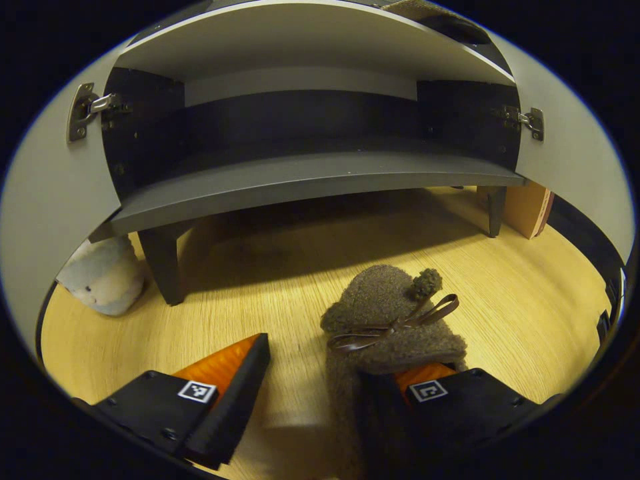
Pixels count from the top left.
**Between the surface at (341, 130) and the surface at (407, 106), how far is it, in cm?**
18.2

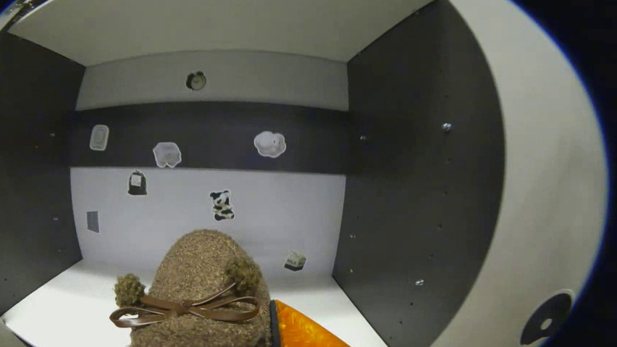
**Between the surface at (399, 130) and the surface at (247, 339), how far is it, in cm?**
28.7

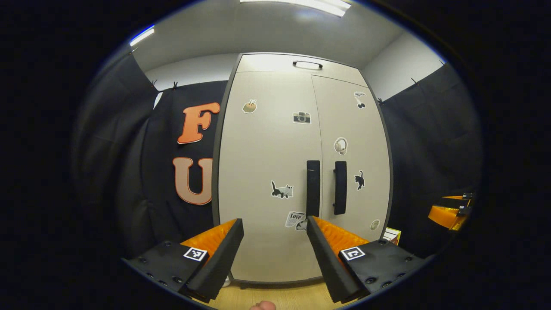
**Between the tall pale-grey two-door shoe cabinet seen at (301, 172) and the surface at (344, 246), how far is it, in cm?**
24.0

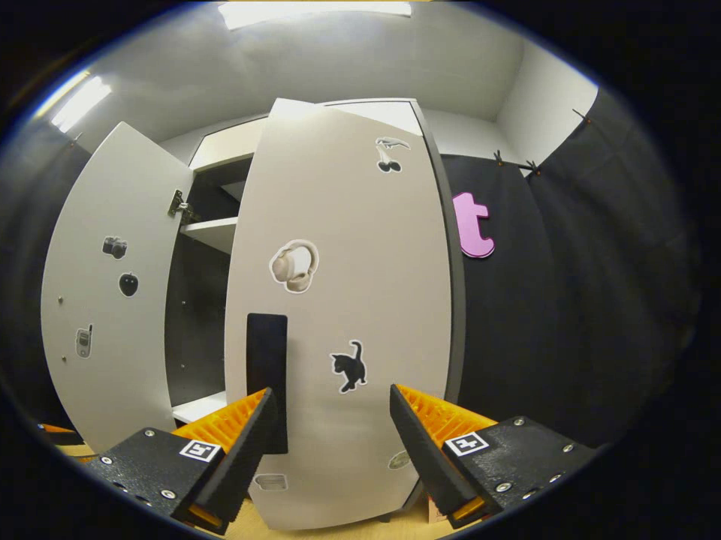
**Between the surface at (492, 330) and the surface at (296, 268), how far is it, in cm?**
68.1

